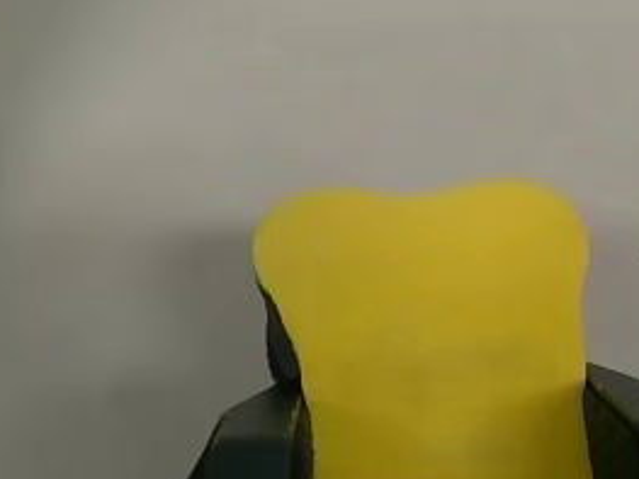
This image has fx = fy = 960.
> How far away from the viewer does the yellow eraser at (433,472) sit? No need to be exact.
Approx. 8cm.
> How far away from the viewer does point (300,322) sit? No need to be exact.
Approx. 10cm.
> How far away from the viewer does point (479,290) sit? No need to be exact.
Approx. 10cm.
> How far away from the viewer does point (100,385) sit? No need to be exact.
Approx. 11cm.
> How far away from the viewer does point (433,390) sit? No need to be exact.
Approx. 9cm.
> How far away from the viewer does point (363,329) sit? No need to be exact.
Approx. 9cm.
